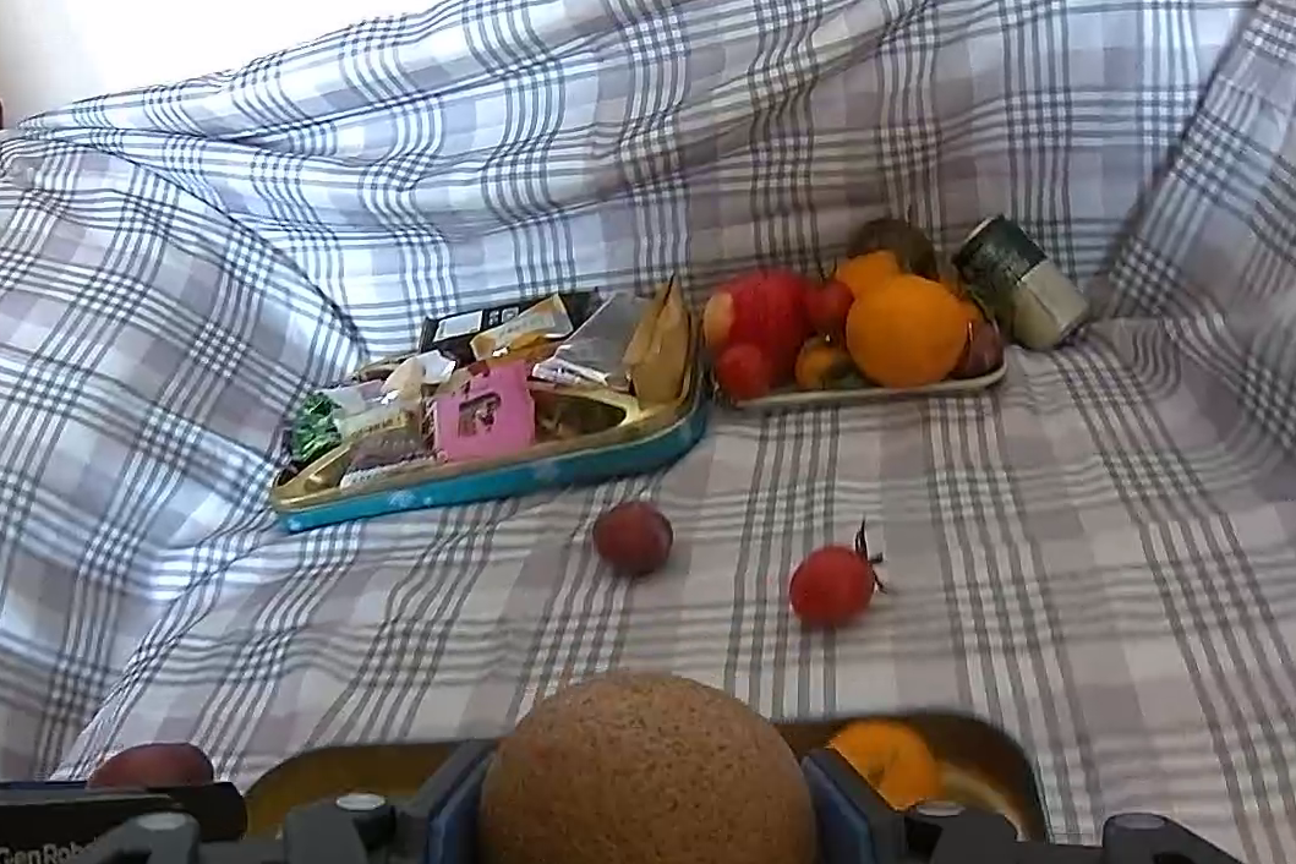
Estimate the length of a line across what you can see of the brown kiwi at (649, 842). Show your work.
True span ≈ 4.2 cm
Opposite edges: (479, 842), (815, 842)
Span in pixels = 815 − 479 = 336 px
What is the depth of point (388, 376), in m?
0.692
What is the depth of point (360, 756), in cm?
36.4
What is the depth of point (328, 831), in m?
0.087
